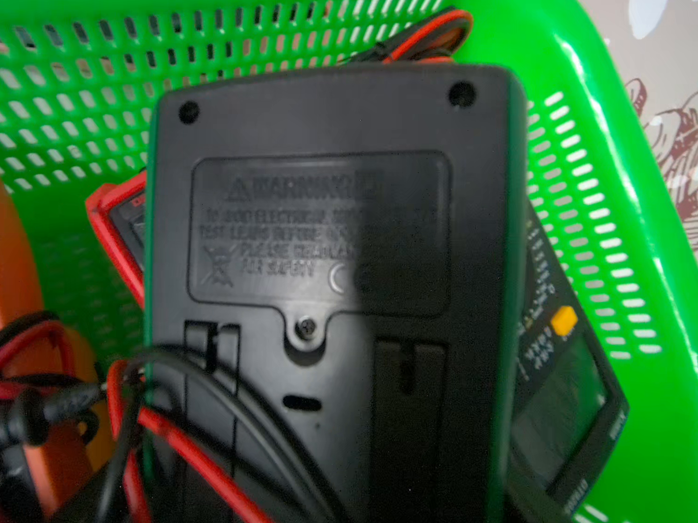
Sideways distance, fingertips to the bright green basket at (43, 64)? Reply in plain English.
For the fingers to line up with the bright green basket, the hand should shift 8.3 cm to the left.
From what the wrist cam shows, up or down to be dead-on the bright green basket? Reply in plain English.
From the wrist cam's viewpoint, getting the tool on the bright green basket means going up.
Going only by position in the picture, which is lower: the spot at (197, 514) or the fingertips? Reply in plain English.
In the picture, the spot at (197, 514) appears lower than the fingertips.
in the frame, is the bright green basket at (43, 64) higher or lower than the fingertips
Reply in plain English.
The bright green basket at (43, 64) is higher in the frame.
